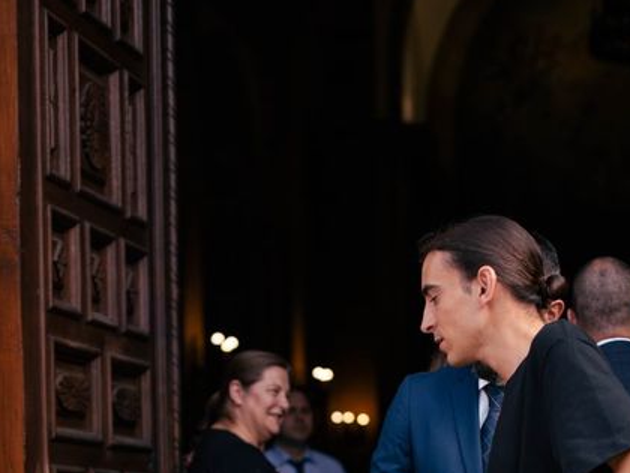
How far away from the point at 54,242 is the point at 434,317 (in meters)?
1.89

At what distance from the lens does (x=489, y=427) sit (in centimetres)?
474

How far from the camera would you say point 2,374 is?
17.1ft

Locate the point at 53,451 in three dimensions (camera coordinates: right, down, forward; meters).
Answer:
(-0.81, 0.67, 5.42)

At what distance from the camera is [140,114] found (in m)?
6.48

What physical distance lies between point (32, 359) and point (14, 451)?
30 centimetres

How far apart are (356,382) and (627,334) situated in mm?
15067

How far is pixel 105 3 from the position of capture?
6252 millimetres

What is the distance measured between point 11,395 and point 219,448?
69.5 inches

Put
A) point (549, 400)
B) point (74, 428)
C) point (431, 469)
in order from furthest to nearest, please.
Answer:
point (74, 428)
point (431, 469)
point (549, 400)

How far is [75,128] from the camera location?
19.1ft

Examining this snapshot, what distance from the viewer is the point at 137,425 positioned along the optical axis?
6.24 m

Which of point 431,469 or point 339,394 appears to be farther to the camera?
point 339,394

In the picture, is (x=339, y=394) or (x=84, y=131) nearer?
(x=84, y=131)

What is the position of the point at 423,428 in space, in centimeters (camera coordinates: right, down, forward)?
(30, 53, 481)

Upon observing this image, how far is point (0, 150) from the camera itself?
5.29m

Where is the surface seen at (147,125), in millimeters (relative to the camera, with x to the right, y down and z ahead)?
(-626, -415, 6561)

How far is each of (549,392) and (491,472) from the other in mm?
273

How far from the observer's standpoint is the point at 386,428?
4913 mm

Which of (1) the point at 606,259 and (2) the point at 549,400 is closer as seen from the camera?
(2) the point at 549,400

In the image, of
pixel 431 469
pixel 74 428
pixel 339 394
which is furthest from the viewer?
pixel 339 394

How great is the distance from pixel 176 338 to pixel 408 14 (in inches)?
555

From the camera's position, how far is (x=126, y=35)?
6460mm
